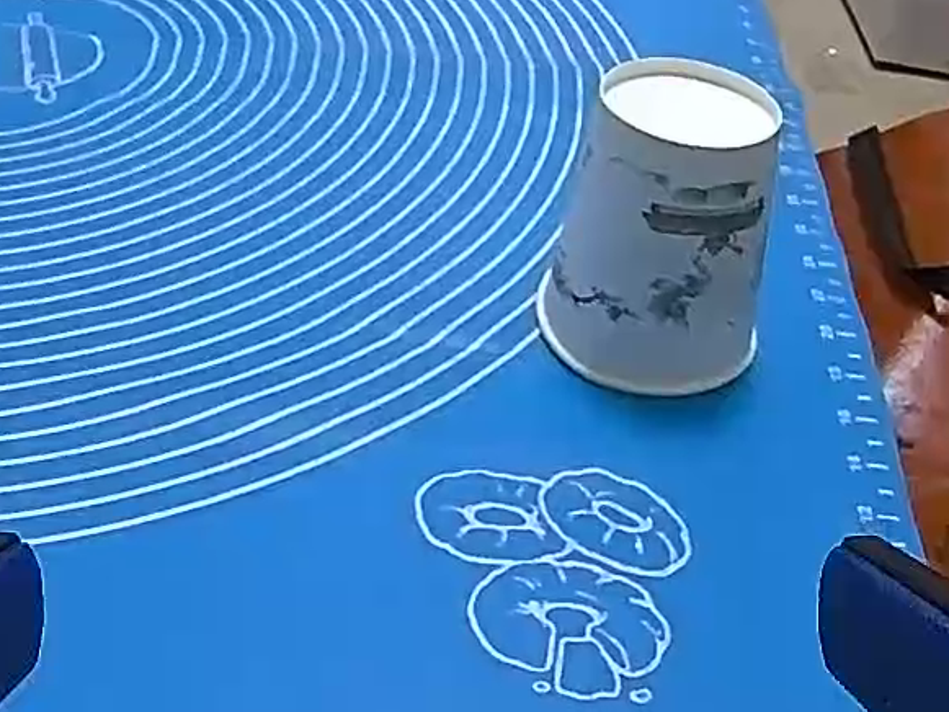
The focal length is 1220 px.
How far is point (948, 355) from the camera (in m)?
0.693
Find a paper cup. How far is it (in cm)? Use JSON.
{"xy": [670, 226], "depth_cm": 31.8}
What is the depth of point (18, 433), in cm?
31.4
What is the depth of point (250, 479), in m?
0.309
